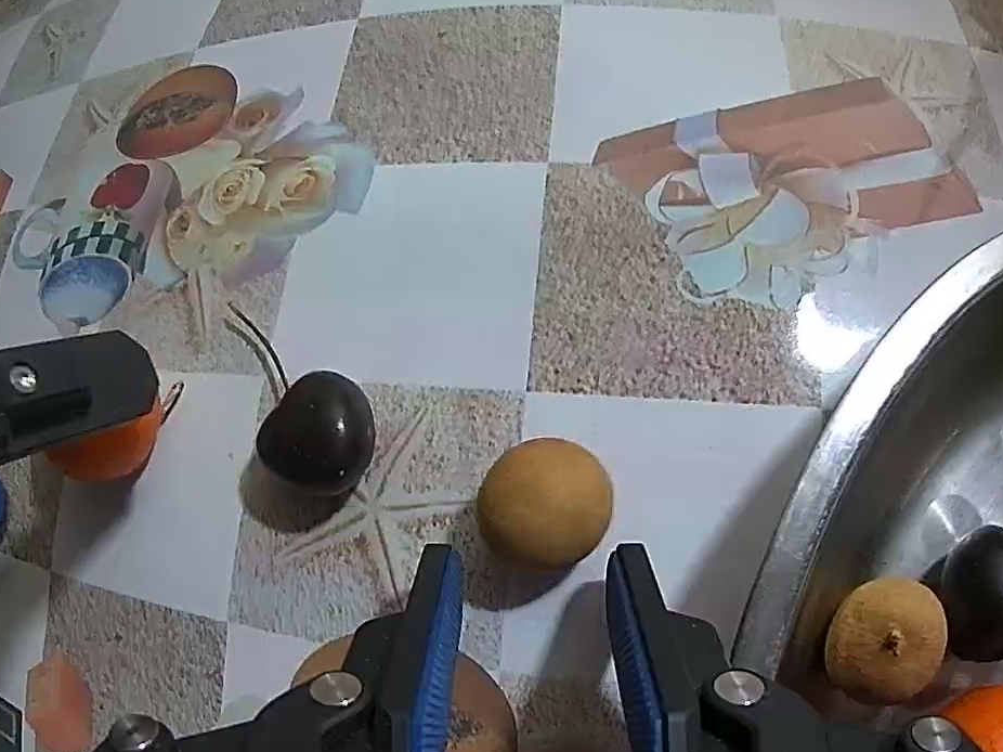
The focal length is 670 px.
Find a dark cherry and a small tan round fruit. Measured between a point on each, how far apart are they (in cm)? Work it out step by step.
Dark cherry: pixel (315, 438), depth ≈ 13.2 cm
Small tan round fruit: pixel (887, 630), depth ≈ 10.4 cm
Difference in the image plane ≈ 11.5 cm
Depth difference = 13.2 - 10.4 = 2.8 cm
Total distance = √(difference in the image plane² + depth difference²) = √(11.5² + 2.8²) = 11.8 cm
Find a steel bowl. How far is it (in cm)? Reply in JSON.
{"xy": [995, 404], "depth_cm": 12.9}
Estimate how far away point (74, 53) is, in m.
0.218
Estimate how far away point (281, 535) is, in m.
0.147
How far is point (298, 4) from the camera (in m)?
0.198
